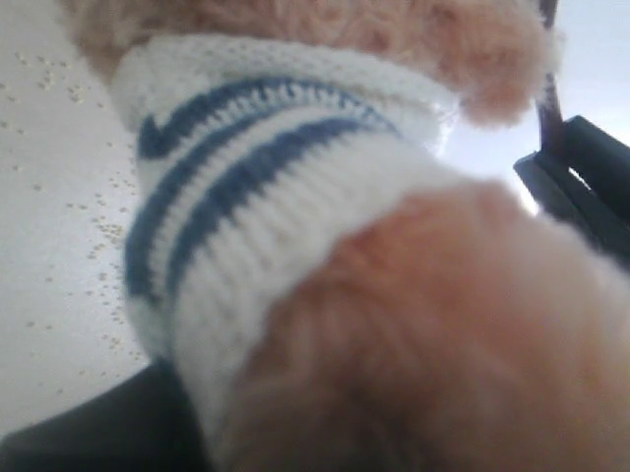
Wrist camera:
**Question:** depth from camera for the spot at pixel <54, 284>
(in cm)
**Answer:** 18.0 cm

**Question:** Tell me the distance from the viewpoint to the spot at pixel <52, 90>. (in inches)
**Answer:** 6.7 in

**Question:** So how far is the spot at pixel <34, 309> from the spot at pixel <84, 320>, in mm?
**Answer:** 25 mm

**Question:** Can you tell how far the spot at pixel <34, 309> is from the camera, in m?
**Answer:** 0.172 m

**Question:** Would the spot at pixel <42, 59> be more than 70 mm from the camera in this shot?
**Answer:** yes

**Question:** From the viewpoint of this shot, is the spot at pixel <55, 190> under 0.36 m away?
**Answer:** yes

